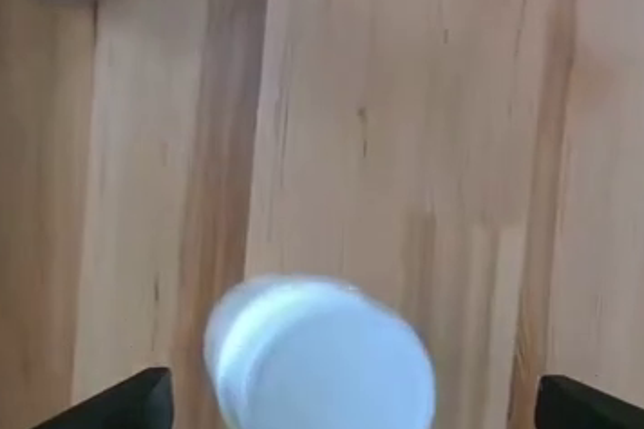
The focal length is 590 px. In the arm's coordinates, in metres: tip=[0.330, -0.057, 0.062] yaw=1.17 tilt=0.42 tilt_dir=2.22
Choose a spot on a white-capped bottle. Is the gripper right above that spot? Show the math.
White-capped bottle: at (321, 388)
Going straight down, the gripper lands at: (364, 405)
Offset right in the picture ~ -0.008 m
Offset up in the picture ~ 0.003 m
Picture right, in the arm's axes = (cos(yaw), sin(yaw)) = (cos(1.17), sin(1.17)) = (0.390, 0.921)
Picture up, in the arm's axes = (-sin(yaw), cos(yaw)) = (-0.921, 0.390)
Move = offset right * picture right + offset up * picture up = -0.008 * (0.390, 0.921) + 0.003 * (-0.921, 0.390) = (-0.006, -0.006) m
New position = tip + move = (0.330, -0.057) + (-0.006, -0.006) = (0.324, -0.063) m
Length of the move = sqrt((-0.006)**2 + (-0.006)**2) = 0.008 m
Lined up (within 0.02 m)? 0.008 < 0.02, so yes
